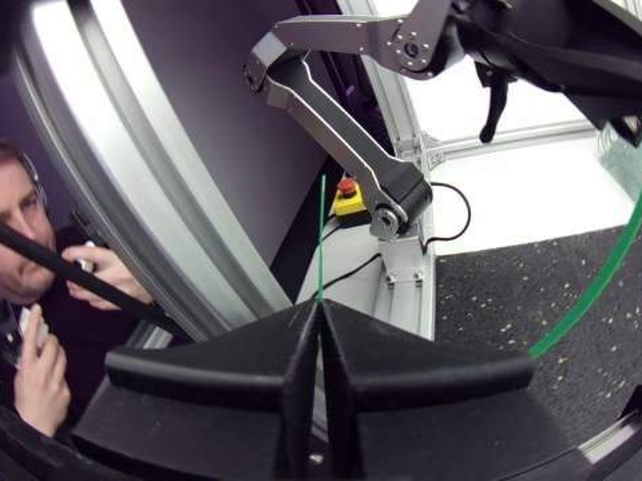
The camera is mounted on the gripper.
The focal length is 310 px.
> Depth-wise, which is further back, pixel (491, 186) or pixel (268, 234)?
It would be pixel (268, 234).
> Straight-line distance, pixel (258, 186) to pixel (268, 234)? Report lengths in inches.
Around 12.3 inches.
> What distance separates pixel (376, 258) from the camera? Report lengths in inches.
19.3 inches or so.
